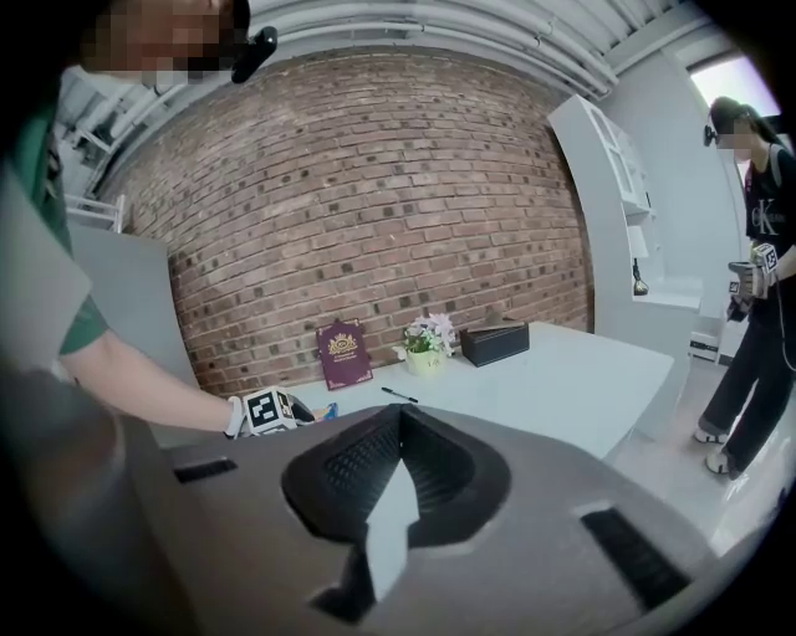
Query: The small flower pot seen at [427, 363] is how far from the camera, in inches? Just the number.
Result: 22.5
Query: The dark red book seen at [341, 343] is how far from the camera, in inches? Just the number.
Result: 24.3
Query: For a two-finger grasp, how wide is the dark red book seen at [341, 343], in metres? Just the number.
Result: 0.158
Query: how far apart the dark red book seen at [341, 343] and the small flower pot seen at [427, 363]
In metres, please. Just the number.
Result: 0.294
